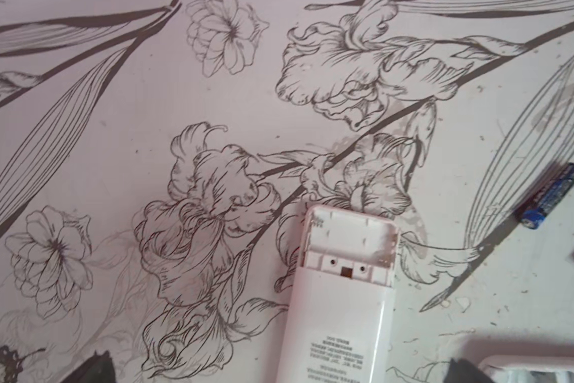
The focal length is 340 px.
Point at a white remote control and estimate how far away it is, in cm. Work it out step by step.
Pixel: (330, 344)
Endpoints: (282, 343), (387, 358)
Apparent span = sqrt((387 - 282)^2 + (358 - 343)^2) = 106 px
Real span ≈ 5.4 cm
Depth = focal length * real span / apparent span = 340 * 5.4 / 106 = 17.3 cm
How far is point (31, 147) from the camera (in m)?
0.229
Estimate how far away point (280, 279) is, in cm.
19.9
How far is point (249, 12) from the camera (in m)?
0.240
